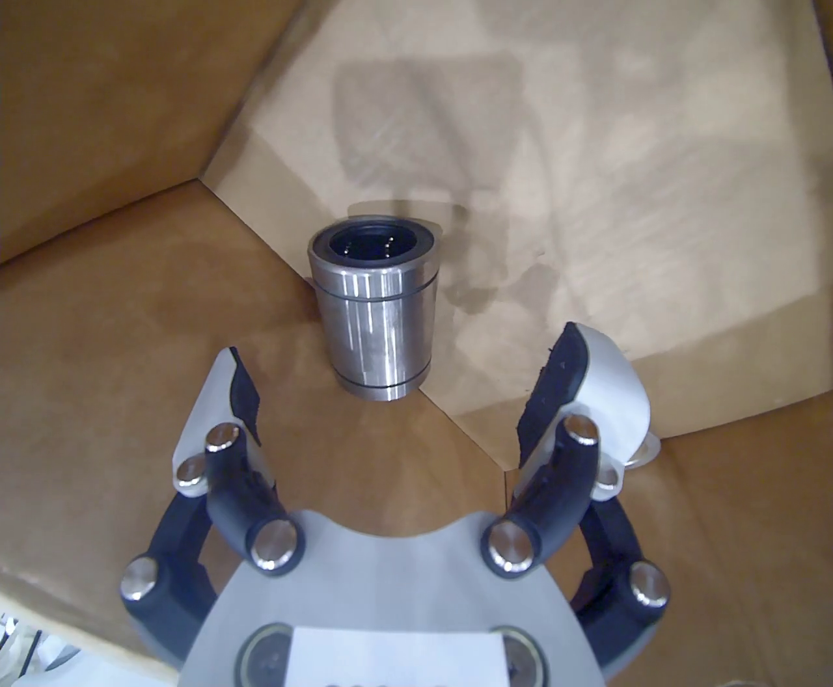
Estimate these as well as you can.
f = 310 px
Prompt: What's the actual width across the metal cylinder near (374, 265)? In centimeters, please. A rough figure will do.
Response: about 5 cm

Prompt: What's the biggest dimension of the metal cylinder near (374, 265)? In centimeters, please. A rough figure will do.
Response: about 8 cm

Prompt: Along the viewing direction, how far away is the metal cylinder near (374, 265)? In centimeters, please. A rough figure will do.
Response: about 11 cm

